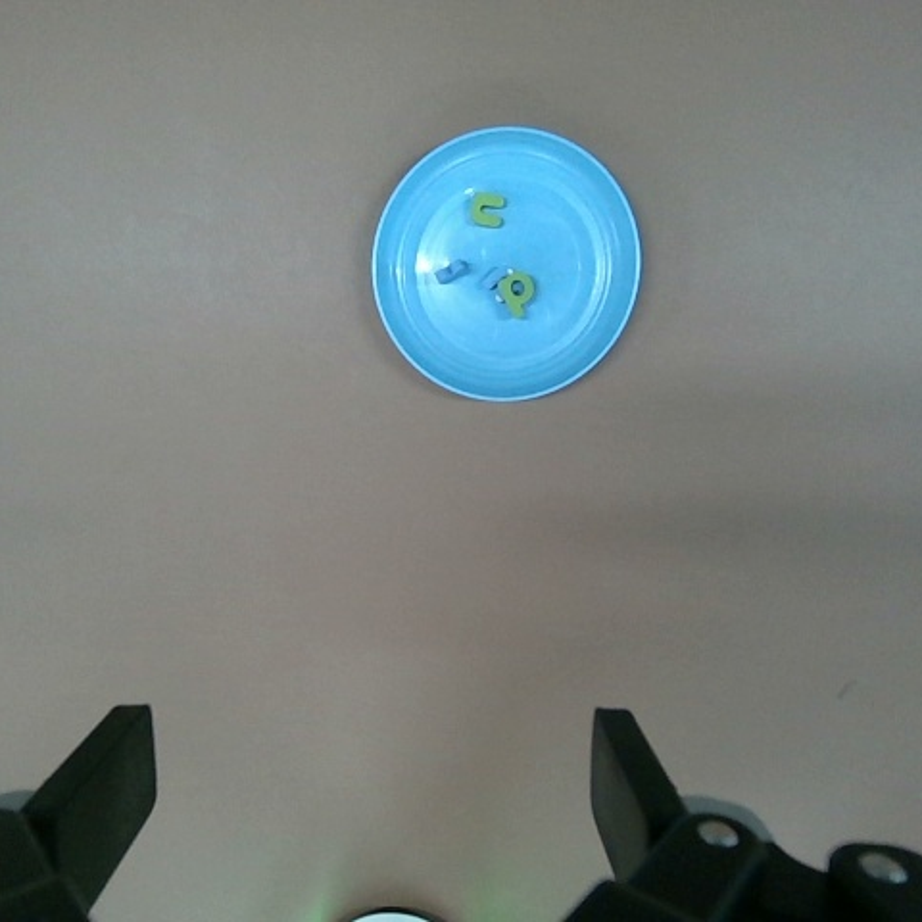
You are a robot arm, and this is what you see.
object width the blue plate located at x=579, y=317 (inches) ... 7.9
range to the blue plate located at x=579, y=317 (inches) ... 22.6
